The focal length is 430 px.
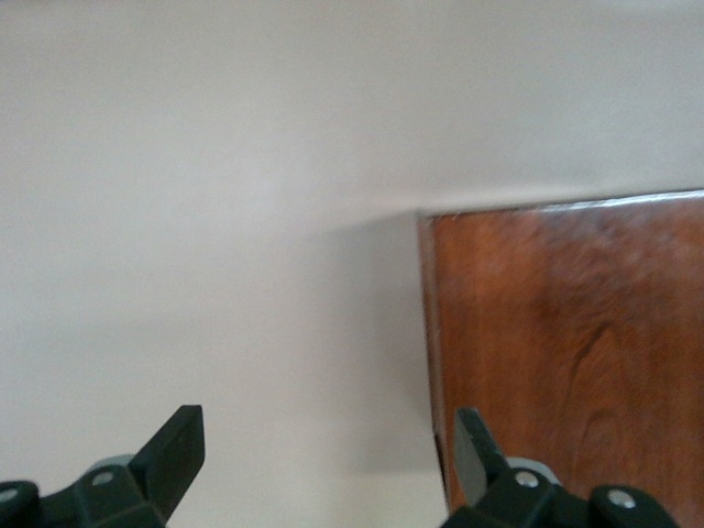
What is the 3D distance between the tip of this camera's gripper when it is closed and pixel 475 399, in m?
0.294

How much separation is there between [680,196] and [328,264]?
420 millimetres

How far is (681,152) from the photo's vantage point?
56.5cm

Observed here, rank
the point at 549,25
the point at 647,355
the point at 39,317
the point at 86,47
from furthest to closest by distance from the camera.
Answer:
the point at 39,317
the point at 86,47
the point at 549,25
the point at 647,355

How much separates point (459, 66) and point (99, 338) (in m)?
0.682

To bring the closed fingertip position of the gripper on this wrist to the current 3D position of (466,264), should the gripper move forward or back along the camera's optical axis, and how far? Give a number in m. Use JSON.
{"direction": "forward", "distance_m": 0.235}

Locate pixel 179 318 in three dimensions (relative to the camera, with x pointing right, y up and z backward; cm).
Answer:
(-27.5, -7.8, -66.5)

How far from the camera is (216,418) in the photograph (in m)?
0.687

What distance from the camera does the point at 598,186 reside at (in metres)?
0.581

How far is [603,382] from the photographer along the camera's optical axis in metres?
0.405

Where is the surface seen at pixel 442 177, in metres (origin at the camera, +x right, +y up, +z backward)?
(0.122, 0.127, -0.596)

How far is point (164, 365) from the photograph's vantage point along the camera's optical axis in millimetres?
680

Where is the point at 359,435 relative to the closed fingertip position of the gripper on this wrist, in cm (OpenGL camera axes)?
(1.6, -20.0, -50.6)

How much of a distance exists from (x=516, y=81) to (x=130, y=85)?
54.6cm

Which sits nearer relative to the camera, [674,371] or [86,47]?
[674,371]

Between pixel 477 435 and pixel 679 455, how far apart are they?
16.43 inches

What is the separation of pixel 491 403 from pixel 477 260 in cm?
14.3

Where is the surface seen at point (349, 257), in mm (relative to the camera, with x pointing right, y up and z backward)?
(-9, 16, -626)

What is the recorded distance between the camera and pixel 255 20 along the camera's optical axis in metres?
0.585

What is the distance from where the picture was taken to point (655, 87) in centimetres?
55.5

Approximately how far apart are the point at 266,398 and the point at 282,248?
0.794ft

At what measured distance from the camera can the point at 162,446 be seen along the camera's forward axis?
121 mm

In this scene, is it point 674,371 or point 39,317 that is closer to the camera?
point 674,371

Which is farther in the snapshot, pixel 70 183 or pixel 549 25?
pixel 70 183

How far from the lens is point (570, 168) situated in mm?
580

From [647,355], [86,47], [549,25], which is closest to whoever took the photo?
[647,355]

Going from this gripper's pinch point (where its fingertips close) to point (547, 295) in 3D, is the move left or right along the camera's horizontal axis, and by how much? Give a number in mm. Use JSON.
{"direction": "right", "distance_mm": 190}
